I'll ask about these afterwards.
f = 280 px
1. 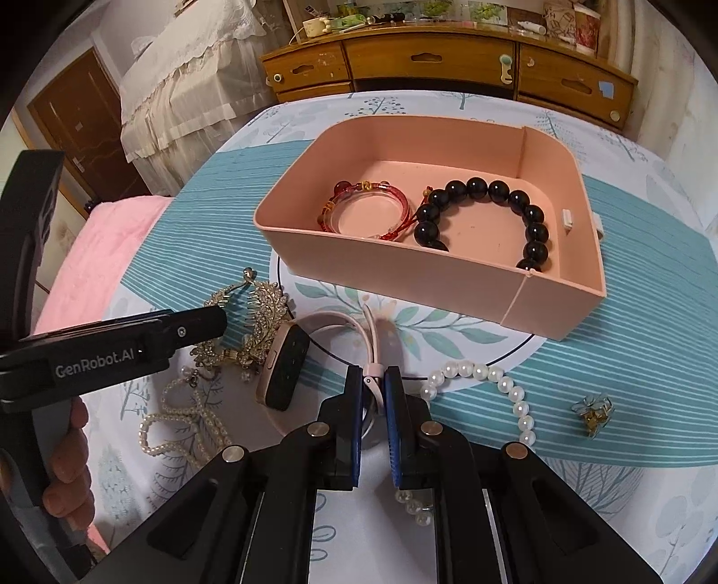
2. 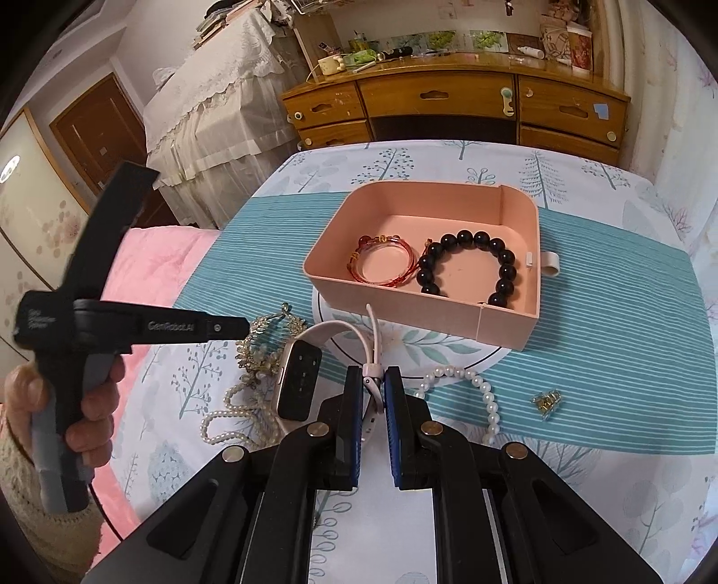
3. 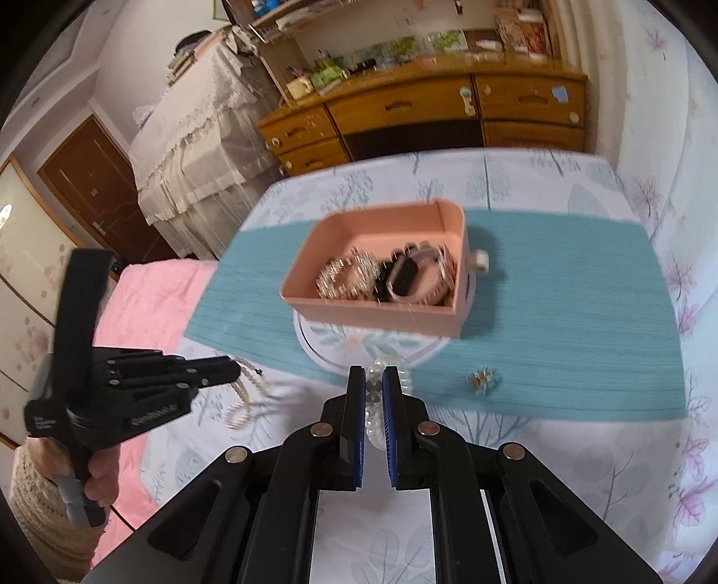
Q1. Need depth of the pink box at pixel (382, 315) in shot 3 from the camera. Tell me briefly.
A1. Depth: 23.0 centimeters.

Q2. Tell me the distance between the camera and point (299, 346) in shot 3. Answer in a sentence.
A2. I'd say 28.8 centimeters.

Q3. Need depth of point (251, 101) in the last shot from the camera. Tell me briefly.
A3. Looks like 88.0 centimeters.

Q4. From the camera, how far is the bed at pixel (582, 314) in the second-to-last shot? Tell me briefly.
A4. 17.5 centimeters, roughly.

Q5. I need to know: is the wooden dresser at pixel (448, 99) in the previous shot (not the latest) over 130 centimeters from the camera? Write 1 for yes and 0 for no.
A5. 0

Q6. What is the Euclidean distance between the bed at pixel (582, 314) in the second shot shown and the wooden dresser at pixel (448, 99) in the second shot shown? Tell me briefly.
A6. Looks like 77.2 centimeters.

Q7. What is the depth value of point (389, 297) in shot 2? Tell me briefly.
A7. Depth: 18.7 centimeters.

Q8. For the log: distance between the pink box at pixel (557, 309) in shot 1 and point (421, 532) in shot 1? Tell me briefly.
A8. Roughly 11.7 centimeters.

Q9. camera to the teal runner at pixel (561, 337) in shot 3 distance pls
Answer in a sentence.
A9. I'd say 19.4 centimeters.

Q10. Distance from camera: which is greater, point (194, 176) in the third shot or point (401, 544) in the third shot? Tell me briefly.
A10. Looks like point (194, 176) in the third shot.

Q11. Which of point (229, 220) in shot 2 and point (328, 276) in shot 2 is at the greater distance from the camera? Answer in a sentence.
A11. I think point (229, 220) in shot 2.

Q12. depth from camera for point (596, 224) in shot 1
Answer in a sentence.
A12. The camera is 11.1 centimeters from point (596, 224) in shot 1.

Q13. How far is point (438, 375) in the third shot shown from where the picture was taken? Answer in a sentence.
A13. It's roughly 22.0 centimeters from the lens.

